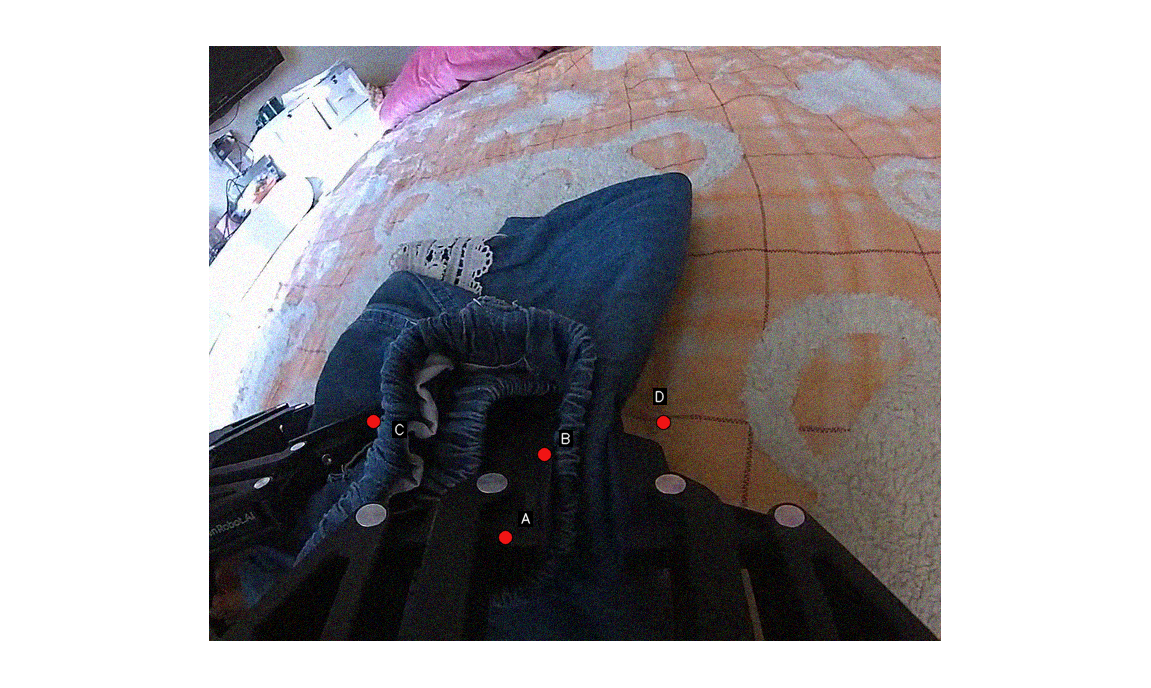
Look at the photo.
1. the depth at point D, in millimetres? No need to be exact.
128 mm.
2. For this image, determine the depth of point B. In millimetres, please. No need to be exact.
89 mm.
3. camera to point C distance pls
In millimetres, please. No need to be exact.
141 mm.
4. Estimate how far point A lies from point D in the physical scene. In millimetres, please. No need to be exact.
76 mm.
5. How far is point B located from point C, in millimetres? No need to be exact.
91 mm.
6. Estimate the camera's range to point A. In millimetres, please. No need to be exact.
66 mm.
